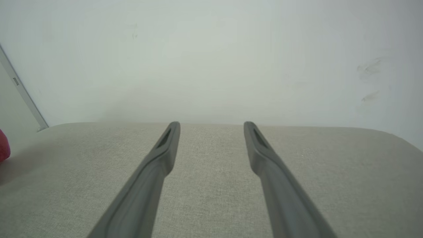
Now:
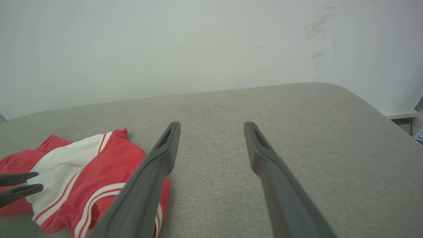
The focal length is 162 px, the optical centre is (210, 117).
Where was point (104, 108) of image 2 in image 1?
[141, 131]
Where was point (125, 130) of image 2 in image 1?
hidden
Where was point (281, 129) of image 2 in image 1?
[340, 189]
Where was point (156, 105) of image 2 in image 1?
[193, 135]
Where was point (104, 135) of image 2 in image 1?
hidden
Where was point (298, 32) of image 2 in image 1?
[348, 72]
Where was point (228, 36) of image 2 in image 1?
[271, 70]
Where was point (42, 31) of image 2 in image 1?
[95, 50]
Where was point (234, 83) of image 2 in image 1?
[271, 117]
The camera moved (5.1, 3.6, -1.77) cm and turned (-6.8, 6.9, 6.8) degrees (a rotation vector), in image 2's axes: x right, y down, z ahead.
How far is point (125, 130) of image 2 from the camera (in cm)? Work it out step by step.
In image 1: hidden, so can't triangulate
Estimated depth ≈ 31.5 cm
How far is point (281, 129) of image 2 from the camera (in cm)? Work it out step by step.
In image 1: (340, 189)
Lens distortion: too large to triangulate
Estimated depth ≈ 29.2 cm
